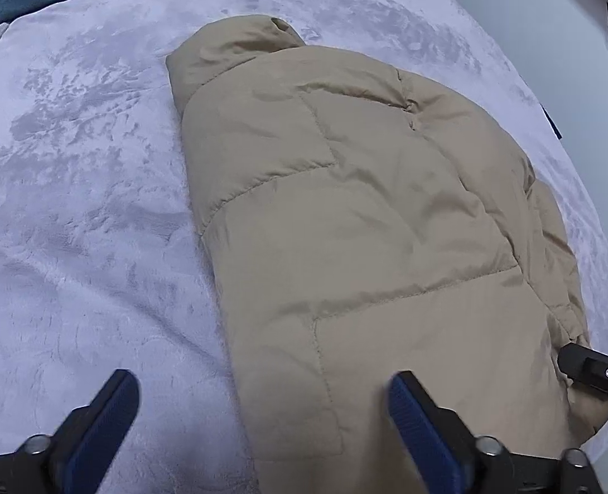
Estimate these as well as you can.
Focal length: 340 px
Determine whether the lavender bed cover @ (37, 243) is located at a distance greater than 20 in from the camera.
No.
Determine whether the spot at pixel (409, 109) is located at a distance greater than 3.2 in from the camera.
Yes.
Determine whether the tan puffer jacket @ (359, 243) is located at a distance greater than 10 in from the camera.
No.
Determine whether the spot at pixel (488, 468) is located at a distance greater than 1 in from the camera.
Yes.
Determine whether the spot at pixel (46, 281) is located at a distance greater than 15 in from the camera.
No.
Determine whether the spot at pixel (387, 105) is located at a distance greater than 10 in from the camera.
No.
